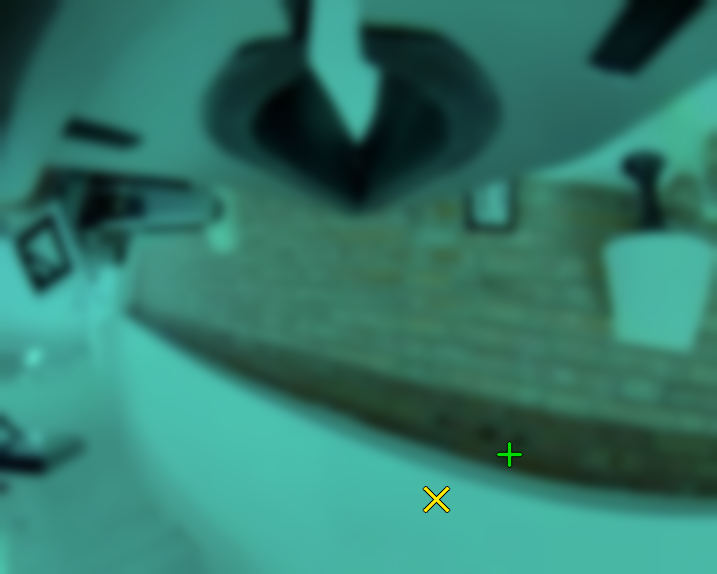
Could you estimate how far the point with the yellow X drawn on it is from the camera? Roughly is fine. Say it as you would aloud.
thirty-seven centimetres
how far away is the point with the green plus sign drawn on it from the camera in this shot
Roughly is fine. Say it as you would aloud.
forty-three centimetres
